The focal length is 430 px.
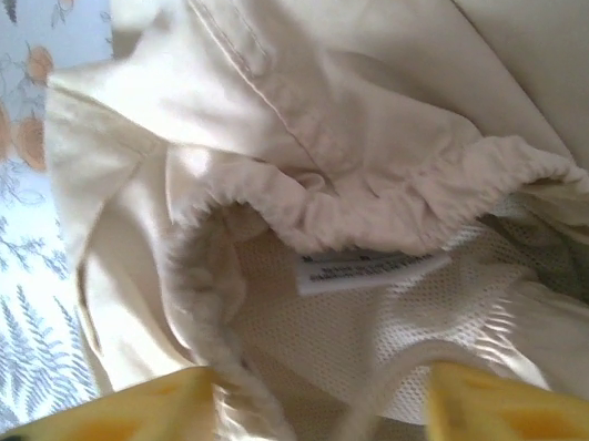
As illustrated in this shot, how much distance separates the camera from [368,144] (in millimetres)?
126

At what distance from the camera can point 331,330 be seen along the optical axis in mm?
128

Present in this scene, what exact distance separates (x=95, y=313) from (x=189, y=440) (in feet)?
0.283

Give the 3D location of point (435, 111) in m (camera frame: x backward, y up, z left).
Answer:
(-0.125, 0.032, -0.041)

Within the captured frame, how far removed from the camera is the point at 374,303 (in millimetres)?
127

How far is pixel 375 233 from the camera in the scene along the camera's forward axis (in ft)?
0.346

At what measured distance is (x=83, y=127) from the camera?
0.490 feet

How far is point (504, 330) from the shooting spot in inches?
4.40

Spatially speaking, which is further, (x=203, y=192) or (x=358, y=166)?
(x=358, y=166)

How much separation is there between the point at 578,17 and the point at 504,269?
0.258ft

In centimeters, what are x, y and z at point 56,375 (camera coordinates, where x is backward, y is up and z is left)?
(-26.1, -9.2, 14.1)

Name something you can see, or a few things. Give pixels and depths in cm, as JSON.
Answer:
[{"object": "waistband", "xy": [402, 193], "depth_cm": 10.9}]

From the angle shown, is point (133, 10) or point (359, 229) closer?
point (359, 229)

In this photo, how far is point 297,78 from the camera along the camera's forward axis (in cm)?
12.7

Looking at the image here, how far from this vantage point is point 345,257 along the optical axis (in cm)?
12.4

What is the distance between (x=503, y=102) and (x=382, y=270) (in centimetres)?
6.4

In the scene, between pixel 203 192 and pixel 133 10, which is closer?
pixel 203 192
